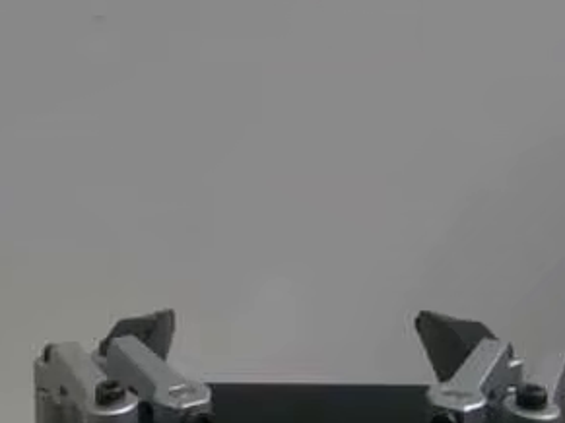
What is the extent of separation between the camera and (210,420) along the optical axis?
0.479ft

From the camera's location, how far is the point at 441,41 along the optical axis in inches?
20.93

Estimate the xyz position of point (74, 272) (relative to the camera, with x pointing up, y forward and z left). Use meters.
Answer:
(-0.057, 0.600, 0.196)

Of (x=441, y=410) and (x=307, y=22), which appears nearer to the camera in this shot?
(x=441, y=410)

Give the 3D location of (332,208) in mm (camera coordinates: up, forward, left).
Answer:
(3, 554, -43)

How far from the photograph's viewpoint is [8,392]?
60.0 centimetres

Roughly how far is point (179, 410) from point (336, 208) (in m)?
0.420

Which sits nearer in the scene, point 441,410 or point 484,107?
point 441,410

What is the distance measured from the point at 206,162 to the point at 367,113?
153 mm

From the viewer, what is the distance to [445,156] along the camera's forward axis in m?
0.534

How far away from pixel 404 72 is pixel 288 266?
19.5cm

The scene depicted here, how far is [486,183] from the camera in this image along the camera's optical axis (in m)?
0.530

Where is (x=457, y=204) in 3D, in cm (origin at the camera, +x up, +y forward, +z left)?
(0.6, 53.4, -14.6)

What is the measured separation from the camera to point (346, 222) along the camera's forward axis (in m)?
0.552

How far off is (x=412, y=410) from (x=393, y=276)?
0.391 meters

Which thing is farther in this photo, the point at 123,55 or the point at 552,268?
the point at 123,55

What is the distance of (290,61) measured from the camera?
0.558 metres

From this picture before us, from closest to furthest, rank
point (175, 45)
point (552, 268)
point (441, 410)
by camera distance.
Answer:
point (441, 410) → point (552, 268) → point (175, 45)

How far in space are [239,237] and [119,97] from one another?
178 mm

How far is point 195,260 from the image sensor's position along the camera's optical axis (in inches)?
22.86

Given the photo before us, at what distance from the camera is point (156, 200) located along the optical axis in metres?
0.590

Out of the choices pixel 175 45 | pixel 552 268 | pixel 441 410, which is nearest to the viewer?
pixel 441 410

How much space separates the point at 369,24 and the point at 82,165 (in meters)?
0.297
